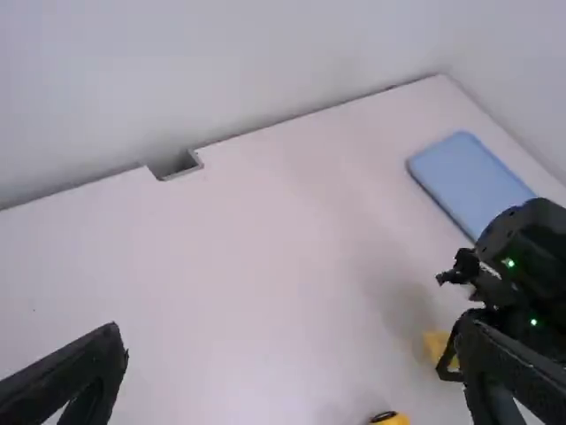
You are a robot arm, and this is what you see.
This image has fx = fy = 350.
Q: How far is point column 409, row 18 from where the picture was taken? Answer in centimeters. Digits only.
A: 60.3
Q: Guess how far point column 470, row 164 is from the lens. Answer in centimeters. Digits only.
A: 71.2
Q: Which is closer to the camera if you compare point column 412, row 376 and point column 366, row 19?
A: point column 412, row 376
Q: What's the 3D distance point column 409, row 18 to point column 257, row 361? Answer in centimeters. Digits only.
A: 60.8
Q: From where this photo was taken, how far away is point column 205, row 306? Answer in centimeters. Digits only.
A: 36.4
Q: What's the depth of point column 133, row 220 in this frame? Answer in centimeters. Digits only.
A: 38.7
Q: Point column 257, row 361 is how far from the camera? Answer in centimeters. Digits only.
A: 35.3
